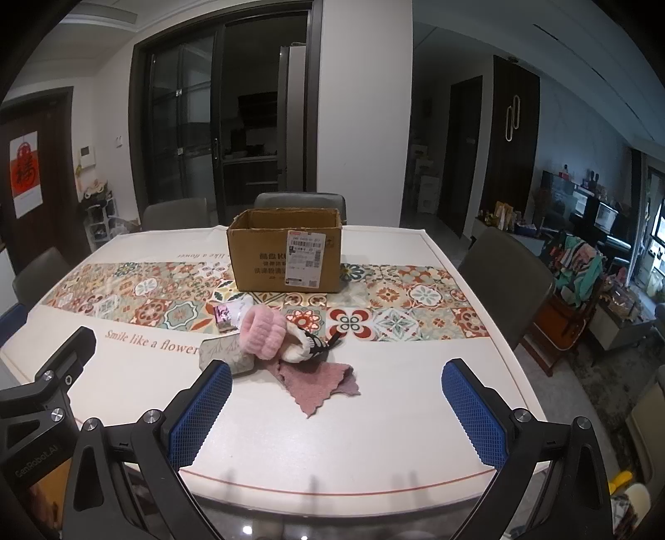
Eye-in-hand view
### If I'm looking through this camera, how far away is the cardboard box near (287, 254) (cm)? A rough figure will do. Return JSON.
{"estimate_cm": 51}

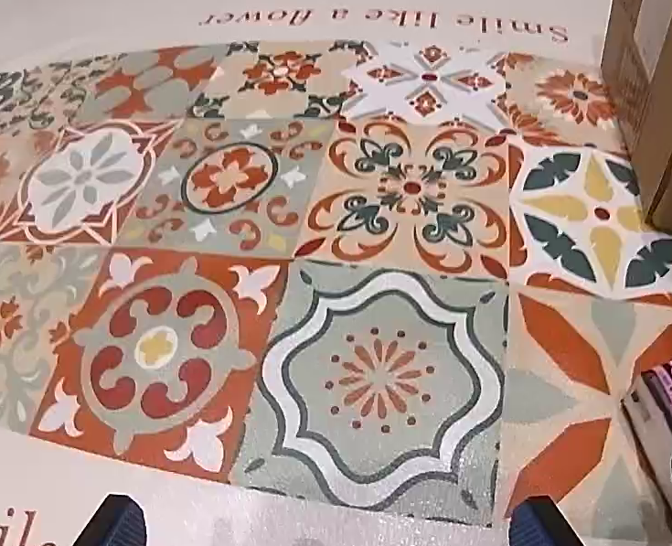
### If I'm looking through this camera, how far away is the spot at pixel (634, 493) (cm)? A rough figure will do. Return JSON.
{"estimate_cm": 17}

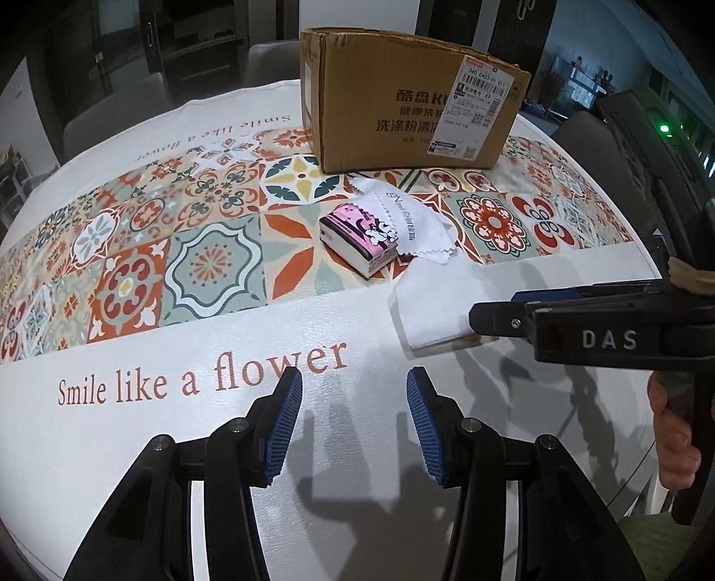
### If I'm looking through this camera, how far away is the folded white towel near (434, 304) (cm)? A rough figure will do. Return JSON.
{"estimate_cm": 17}

